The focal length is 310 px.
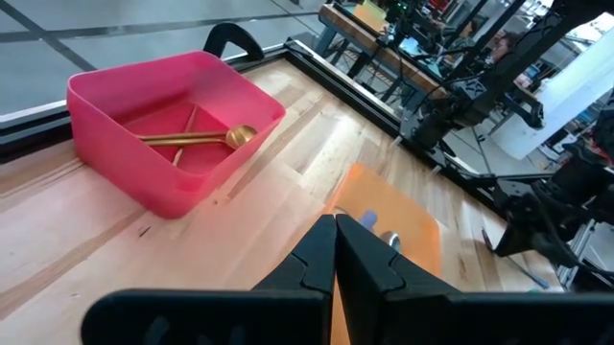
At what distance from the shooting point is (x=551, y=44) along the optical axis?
20.54 inches

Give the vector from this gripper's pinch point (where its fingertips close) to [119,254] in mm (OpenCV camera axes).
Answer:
(-148, 39, 115)

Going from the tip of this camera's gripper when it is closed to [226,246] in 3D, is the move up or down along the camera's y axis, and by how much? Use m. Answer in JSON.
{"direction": "down", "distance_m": 0.045}

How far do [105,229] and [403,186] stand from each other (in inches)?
17.82

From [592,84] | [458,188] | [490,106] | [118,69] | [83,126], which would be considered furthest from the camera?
[592,84]

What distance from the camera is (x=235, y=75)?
370 millimetres

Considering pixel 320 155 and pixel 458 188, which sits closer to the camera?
pixel 320 155

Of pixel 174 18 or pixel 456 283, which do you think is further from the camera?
pixel 174 18

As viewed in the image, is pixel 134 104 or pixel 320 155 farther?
pixel 320 155

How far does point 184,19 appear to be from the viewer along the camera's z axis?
8.694 feet

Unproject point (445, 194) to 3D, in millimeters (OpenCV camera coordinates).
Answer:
(276, 38, 626)

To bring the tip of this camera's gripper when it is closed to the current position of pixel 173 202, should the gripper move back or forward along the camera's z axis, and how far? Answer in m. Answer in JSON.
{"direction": "forward", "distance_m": 0.136}

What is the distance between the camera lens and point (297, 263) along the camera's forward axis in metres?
0.069

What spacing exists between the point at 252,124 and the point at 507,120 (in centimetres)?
550.8

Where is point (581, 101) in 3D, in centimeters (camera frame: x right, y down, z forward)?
(380.9, -103.8, 429.2)

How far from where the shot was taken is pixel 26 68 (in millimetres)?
1415

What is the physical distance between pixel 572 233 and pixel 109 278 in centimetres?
58.9

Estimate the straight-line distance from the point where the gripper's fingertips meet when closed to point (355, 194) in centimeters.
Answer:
28.5

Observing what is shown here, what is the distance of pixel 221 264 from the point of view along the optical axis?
262 mm

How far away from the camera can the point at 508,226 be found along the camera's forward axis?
0.540 m

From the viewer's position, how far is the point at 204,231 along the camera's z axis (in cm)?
27.6

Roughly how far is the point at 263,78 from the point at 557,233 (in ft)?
1.746

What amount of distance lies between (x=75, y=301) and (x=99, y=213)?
6.9cm

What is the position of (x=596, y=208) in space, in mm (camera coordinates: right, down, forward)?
(405, 47, 434)

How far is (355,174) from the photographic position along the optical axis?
375 mm

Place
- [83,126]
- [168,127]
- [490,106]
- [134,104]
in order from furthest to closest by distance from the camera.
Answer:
1. [490,106]
2. [168,127]
3. [134,104]
4. [83,126]

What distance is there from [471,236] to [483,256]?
4.3 centimetres
